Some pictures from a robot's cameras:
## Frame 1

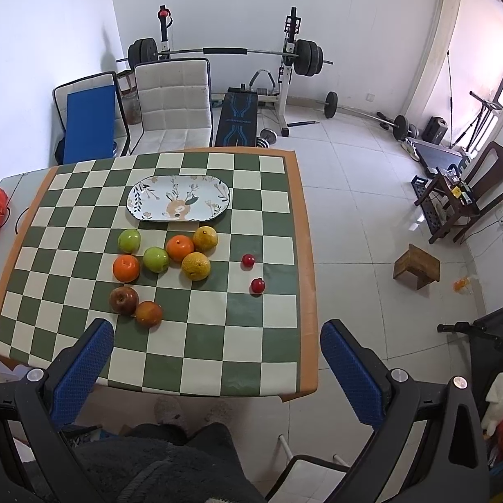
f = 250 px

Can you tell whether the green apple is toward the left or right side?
left

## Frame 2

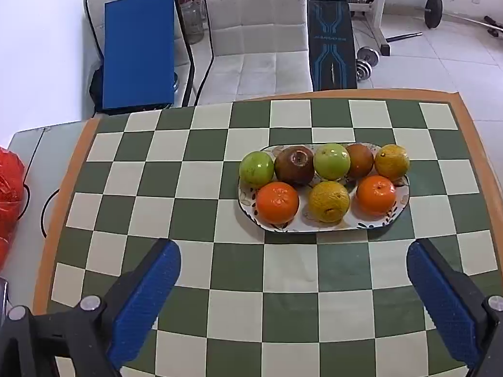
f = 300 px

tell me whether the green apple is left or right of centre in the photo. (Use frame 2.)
right

